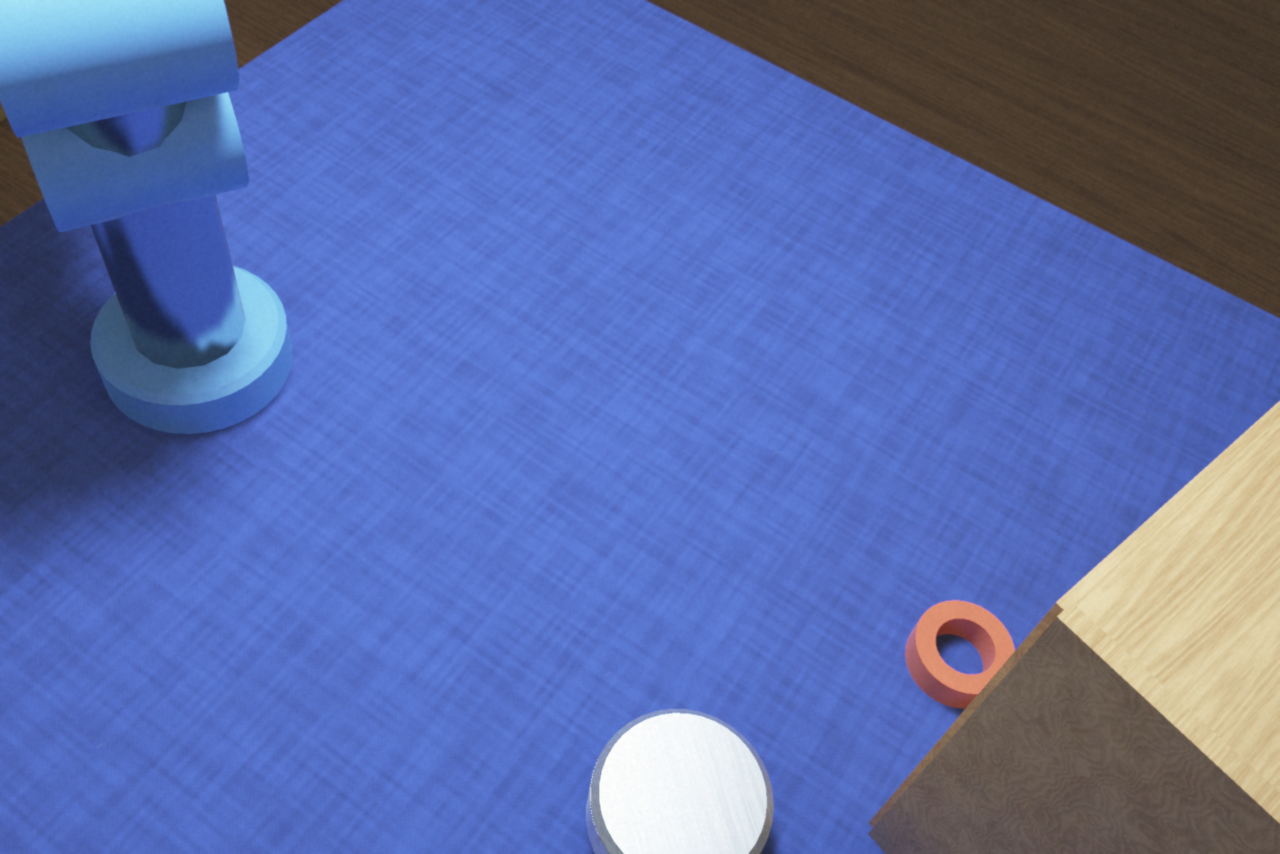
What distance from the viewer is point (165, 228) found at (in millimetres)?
569

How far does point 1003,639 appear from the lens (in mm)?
627

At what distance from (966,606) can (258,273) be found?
0.465 meters

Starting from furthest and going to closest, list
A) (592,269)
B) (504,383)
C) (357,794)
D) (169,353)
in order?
(592,269)
(504,383)
(169,353)
(357,794)

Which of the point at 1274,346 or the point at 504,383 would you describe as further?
the point at 1274,346

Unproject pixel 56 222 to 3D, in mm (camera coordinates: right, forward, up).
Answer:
(-260, 531, 91)

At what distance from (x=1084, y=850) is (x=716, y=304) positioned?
1.372 feet

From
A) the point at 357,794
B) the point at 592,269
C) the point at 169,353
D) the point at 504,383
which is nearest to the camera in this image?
the point at 357,794

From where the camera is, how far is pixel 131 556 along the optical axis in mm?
621

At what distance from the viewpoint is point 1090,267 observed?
82.6 cm

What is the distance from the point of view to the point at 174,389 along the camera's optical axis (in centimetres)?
64.2

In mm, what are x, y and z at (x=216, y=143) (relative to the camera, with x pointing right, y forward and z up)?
(-190, 536, 127)

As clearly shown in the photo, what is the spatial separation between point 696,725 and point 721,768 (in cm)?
2.3

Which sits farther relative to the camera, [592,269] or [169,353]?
[592,269]

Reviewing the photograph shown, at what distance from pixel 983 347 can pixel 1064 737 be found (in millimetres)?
395

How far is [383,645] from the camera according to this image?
608 millimetres

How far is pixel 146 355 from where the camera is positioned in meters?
0.650

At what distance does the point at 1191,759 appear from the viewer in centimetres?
37.2

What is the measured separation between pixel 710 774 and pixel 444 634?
6.19 inches

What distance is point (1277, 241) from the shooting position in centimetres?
207.1

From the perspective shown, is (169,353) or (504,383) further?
(504,383)

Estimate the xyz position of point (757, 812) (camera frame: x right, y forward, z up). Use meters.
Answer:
(0.054, 0.543, -0.176)

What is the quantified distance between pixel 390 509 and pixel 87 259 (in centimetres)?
26.3
